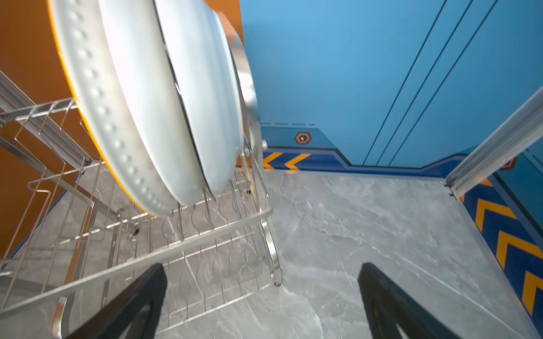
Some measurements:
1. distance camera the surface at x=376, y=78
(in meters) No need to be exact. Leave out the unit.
0.39
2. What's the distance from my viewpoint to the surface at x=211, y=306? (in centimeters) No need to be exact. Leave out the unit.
39
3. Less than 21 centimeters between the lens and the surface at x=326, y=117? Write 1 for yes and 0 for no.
0
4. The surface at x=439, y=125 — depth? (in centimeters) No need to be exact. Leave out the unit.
45
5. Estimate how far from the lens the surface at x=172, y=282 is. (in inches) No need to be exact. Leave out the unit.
17
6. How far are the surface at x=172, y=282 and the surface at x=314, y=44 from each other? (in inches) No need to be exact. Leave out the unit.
21
